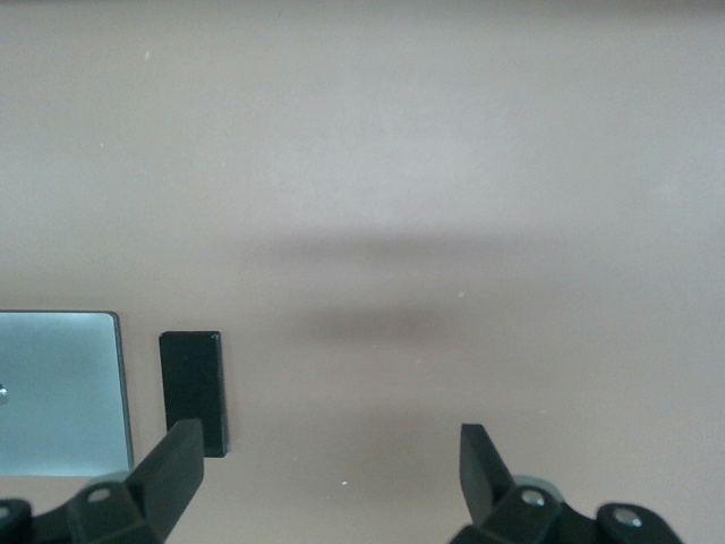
### Tell me the gap between the fingertips and the phone @ (194, 380). Measure in cm.
41.8

